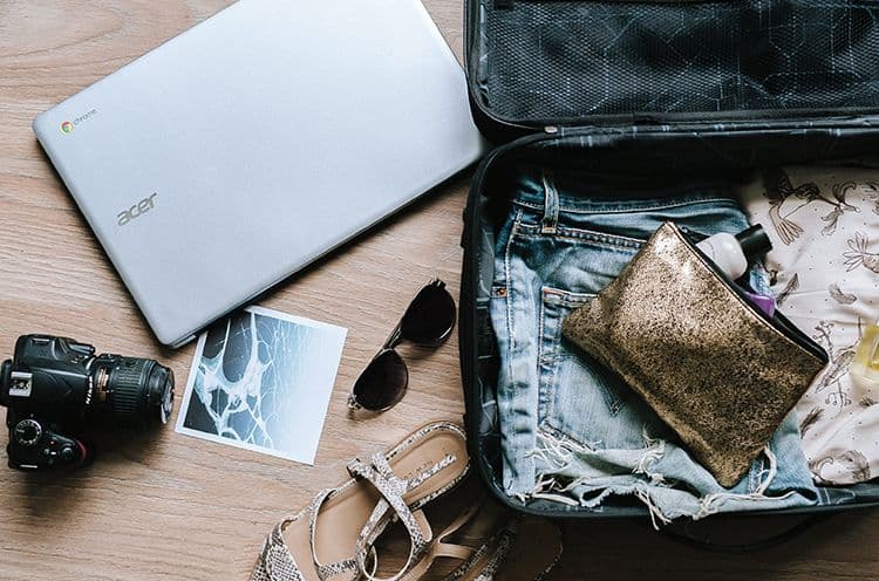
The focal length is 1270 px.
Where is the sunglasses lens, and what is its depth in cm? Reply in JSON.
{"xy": [429, 315], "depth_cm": 111.7}
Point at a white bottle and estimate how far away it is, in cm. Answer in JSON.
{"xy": [735, 250], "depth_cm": 107.9}
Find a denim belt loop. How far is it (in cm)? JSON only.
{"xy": [550, 205], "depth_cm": 109.1}
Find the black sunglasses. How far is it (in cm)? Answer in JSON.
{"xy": [413, 329], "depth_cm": 111.7}
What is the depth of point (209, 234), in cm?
110.1
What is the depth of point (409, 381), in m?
1.124
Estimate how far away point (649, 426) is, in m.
1.098
